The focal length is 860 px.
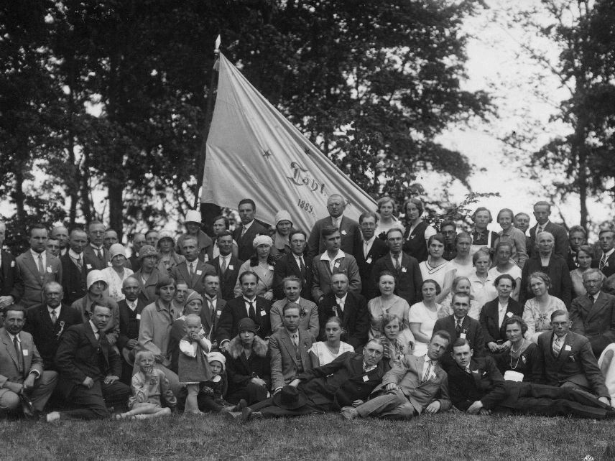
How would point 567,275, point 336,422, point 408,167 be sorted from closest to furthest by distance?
point 336,422, point 567,275, point 408,167

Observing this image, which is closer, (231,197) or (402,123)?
(231,197)

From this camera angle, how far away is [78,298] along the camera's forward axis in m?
10.3

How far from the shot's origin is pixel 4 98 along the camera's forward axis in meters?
16.9

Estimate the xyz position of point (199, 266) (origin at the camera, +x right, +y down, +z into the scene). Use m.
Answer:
(-1.30, 0.43, 10.43)

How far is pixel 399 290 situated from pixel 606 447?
3440mm

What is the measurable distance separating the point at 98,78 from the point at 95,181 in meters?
2.67

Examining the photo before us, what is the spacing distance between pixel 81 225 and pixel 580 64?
1356cm

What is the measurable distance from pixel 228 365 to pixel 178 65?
447 inches

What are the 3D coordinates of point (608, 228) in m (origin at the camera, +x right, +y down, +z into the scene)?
(3.96, -0.02, 11.26)

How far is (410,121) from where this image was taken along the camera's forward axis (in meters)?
19.8

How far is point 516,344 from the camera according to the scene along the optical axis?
30.7ft

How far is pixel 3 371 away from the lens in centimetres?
899

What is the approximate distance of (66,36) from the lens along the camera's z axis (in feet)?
61.4

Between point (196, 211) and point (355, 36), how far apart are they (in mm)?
10185

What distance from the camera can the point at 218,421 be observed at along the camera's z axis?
8.57 metres

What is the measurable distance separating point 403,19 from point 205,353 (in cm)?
1255

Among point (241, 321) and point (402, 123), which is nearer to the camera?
point (241, 321)

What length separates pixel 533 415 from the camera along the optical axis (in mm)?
8690

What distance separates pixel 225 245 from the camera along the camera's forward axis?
34.7 ft

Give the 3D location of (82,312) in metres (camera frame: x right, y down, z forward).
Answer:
(-2.51, 0.91, 9.66)

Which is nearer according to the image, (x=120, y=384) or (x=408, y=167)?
(x=120, y=384)

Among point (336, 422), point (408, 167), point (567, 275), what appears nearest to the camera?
point (336, 422)
